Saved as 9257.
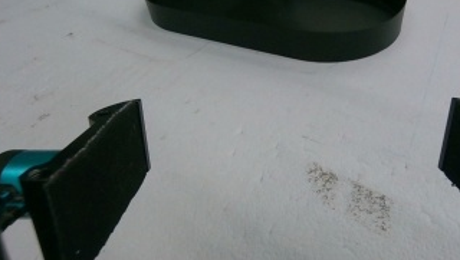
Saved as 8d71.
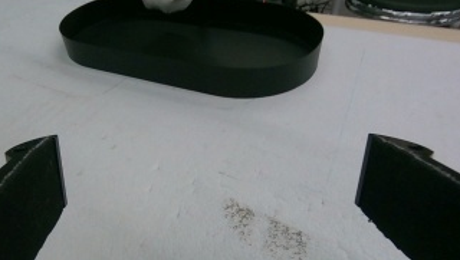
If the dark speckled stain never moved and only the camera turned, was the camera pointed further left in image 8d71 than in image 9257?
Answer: no
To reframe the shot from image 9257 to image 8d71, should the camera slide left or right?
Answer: right
